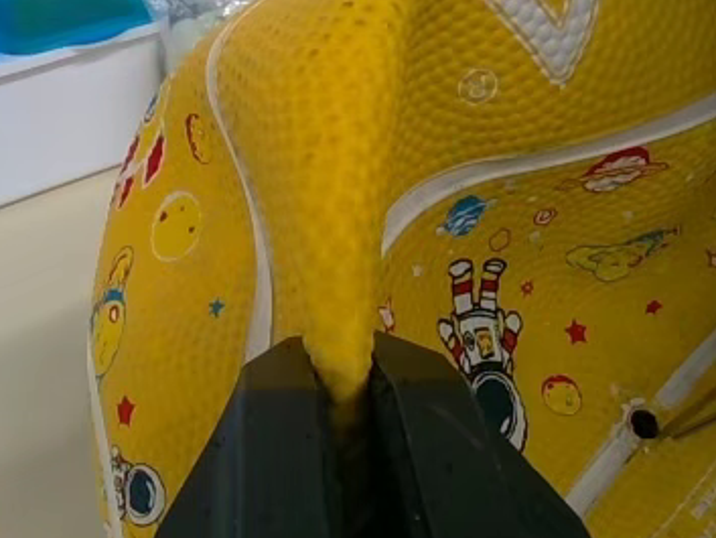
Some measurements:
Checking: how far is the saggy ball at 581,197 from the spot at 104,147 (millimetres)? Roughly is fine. 269 mm
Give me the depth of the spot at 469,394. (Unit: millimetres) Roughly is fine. 78 mm
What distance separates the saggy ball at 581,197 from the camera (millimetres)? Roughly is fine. 144 mm
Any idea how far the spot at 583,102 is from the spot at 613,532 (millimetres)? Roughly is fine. 74 mm
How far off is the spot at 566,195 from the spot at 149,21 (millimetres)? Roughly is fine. 256 mm
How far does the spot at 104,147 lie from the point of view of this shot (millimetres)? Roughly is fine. 360 mm
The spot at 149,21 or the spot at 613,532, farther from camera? the spot at 149,21
